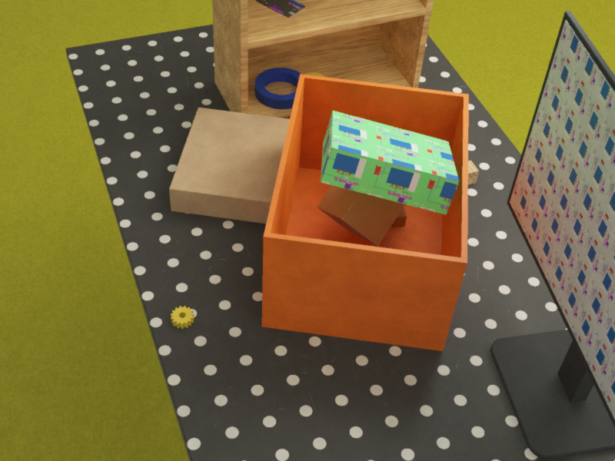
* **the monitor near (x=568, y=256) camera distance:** 130 cm
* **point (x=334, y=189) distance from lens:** 154 cm
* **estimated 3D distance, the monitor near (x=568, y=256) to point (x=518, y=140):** 179 cm
